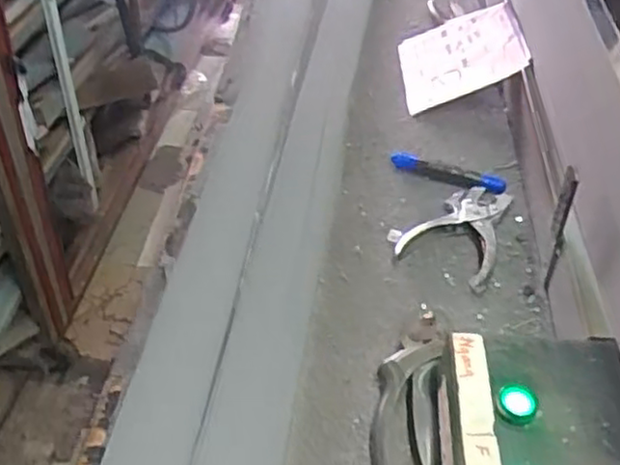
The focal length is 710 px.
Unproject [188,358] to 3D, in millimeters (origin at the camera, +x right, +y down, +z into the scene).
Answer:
(-187, 194, 1096)

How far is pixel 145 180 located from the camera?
1.934 metres

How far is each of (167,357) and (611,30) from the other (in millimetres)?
769

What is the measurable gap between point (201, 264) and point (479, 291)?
1.608ft

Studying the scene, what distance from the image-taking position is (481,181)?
79.8cm

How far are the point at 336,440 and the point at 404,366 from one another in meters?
0.085

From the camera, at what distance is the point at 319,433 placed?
577 mm

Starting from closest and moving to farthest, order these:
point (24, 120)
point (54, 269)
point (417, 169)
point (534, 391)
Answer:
1. point (534, 391)
2. point (417, 169)
3. point (24, 120)
4. point (54, 269)

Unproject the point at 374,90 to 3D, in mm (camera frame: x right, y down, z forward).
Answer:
(86, -189, 939)

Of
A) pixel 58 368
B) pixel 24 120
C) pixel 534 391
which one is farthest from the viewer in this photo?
pixel 58 368

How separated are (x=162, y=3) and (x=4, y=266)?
0.809 meters

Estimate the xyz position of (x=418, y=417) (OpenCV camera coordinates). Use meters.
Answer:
(0.089, 0.151, 0.576)

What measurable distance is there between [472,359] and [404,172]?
32.2 centimetres

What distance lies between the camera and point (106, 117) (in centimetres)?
161.4

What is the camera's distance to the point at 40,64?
50.67 inches

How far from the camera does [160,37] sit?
6.180 feet

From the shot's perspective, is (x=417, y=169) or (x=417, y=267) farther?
(x=417, y=169)

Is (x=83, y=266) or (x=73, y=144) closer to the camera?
(x=73, y=144)

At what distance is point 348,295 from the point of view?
69.1cm

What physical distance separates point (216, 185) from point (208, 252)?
109 millimetres

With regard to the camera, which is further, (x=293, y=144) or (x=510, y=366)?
(x=293, y=144)

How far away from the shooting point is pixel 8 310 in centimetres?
137.8

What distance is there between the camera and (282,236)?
90.3cm
